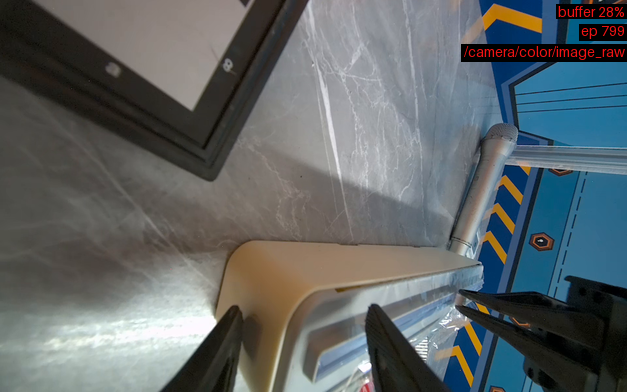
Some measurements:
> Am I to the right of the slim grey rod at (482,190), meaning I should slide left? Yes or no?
No
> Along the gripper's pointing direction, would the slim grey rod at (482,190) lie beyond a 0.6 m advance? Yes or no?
No
